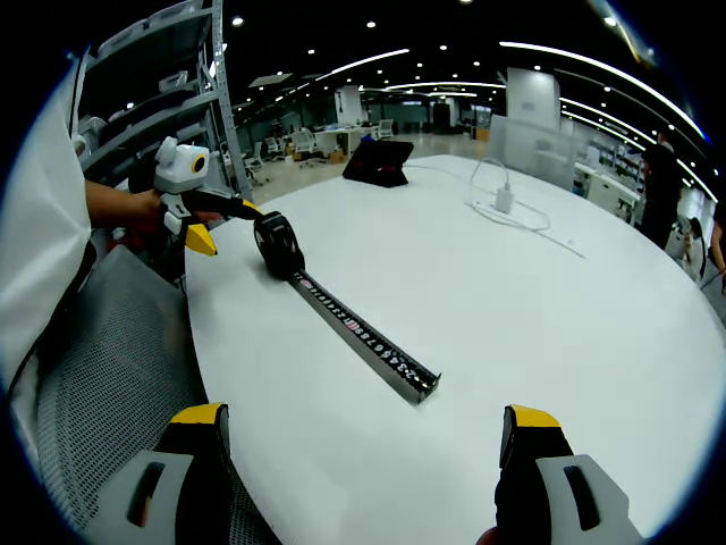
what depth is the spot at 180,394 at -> 19.1 centimetres
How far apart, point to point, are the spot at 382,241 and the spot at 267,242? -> 17.7 centimetres
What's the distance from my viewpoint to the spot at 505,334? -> 22.3 centimetres
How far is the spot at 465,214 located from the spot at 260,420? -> 48.0 centimetres
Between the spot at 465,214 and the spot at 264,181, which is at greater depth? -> the spot at 264,181
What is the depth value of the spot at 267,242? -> 30.4 centimetres
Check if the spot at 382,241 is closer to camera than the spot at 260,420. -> no
